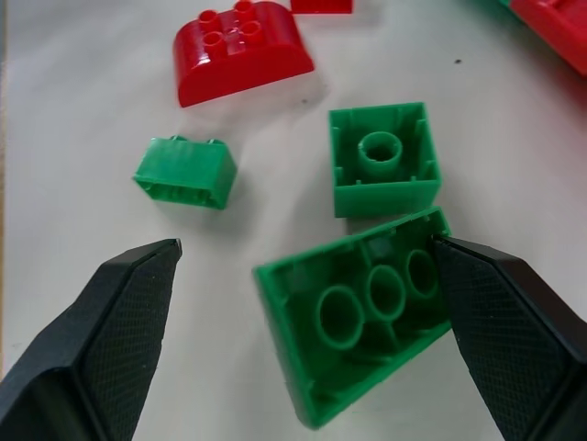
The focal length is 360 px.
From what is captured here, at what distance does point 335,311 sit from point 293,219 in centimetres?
5.1

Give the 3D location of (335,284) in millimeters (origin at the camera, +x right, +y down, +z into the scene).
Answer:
(12, 16, 91)

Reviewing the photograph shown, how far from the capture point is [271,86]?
16.8cm

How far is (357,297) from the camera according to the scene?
90mm

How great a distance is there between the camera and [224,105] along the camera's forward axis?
6.59 inches

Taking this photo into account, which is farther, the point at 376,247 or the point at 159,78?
the point at 159,78

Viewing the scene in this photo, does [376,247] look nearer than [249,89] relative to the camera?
Yes

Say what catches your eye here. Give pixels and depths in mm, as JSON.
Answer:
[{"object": "green wedge", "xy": [362, 322], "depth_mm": 88}]

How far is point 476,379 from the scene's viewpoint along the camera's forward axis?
7.9cm

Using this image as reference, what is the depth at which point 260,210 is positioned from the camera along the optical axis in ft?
0.457

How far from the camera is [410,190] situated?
0.371 ft

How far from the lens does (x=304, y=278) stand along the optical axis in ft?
0.290

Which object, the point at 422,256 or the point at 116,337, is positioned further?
the point at 422,256

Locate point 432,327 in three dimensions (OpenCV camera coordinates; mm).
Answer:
(37, 28, 93)

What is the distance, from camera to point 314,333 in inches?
3.37

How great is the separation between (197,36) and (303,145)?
0.227 ft

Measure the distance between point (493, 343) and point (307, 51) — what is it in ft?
0.494

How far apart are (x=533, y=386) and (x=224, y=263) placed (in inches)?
3.79
